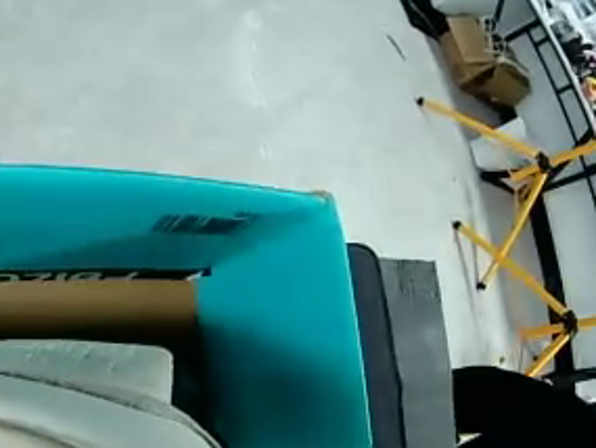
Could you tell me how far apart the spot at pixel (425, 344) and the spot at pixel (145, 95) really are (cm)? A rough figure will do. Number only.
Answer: 111
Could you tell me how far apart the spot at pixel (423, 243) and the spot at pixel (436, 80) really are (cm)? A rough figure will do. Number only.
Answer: 113
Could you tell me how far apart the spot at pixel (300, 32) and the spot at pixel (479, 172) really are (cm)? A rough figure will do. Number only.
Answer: 121
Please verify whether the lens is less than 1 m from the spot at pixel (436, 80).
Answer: Nope.
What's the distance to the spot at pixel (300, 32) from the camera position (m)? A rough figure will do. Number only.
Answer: 1.77
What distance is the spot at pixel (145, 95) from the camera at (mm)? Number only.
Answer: 1226
